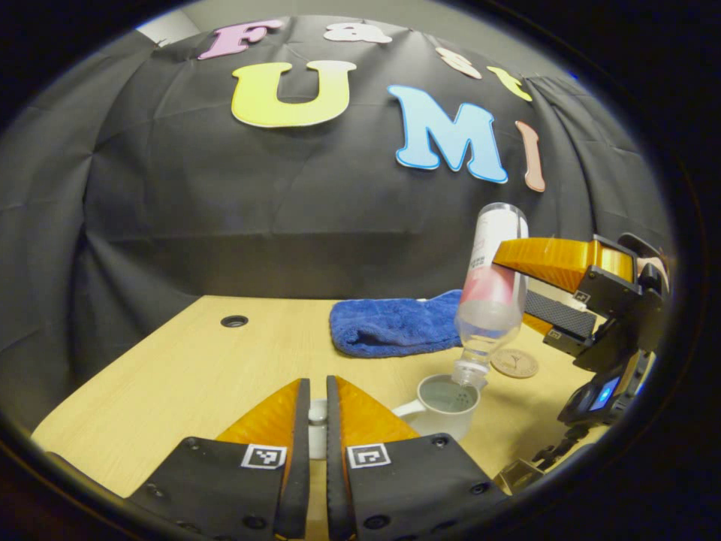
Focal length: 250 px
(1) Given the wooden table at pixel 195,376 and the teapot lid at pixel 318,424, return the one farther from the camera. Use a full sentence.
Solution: Of the wooden table at pixel 195,376 and the teapot lid at pixel 318,424, the one farther from the camera is the wooden table.
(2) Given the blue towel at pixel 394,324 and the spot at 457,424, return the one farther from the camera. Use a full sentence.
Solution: Of the blue towel at pixel 394,324 and the spot at 457,424, the one farther from the camera is the blue towel at pixel 394,324.
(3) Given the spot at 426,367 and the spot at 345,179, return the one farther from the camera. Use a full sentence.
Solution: Of the spot at 426,367 and the spot at 345,179, the one farther from the camera is the spot at 345,179.
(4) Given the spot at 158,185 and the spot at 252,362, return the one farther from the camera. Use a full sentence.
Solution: Of the spot at 158,185 and the spot at 252,362, the one farther from the camera is the spot at 158,185.
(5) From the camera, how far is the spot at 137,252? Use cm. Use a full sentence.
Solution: Looking through the camera, the spot at 137,252 is about 43.5cm away.
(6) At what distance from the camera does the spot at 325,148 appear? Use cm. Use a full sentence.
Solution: Along the camera's viewing axis, the spot at 325,148 is 52.2cm out.
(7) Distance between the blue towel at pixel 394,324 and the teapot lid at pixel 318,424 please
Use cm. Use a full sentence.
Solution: The segment joining the blue towel at pixel 394,324 and the teapot lid at pixel 318,424 has a length of 35.1cm.
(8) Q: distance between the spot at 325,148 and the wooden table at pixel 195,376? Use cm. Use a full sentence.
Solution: Measured in 3D, the distance from the spot at 325,148 to the wooden table at pixel 195,376 is 60.0cm.
